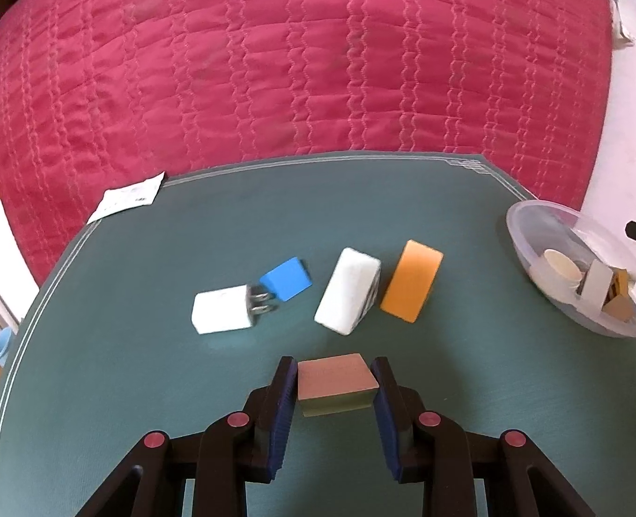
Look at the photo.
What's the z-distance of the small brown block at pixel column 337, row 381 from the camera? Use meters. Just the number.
0.099
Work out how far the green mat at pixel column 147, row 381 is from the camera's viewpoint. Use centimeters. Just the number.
17.3
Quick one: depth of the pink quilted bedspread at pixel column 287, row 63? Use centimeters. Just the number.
41.2
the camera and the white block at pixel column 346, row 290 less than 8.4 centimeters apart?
no
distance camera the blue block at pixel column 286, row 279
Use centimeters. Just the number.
23.3
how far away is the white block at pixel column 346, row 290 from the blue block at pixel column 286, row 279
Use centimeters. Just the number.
5.4
